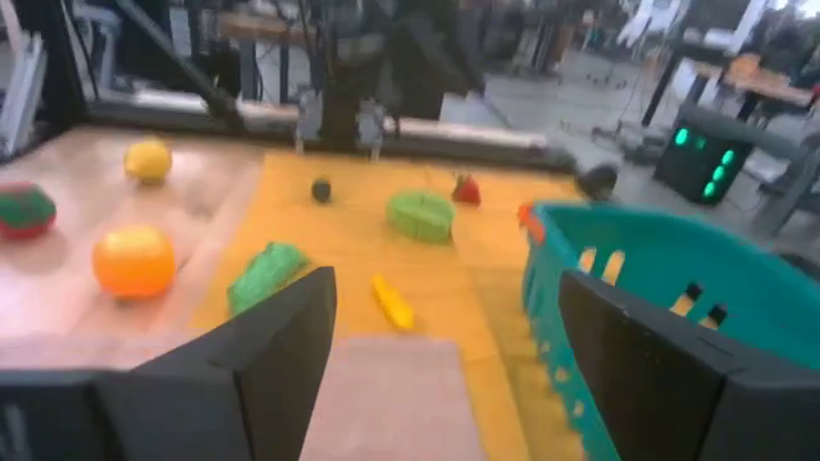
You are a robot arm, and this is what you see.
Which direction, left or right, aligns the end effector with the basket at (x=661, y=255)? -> right
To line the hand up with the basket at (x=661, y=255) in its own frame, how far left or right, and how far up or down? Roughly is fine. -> right 0.21 meters, down 0.09 meters
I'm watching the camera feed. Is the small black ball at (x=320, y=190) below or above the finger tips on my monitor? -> above
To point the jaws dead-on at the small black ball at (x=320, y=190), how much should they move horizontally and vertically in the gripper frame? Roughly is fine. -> left 0.11 meters, down 0.07 meters
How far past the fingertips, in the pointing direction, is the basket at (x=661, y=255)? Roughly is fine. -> 0.23 meters
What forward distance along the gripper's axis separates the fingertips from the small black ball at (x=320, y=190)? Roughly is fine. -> 0.36 meters
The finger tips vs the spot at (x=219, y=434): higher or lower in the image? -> higher
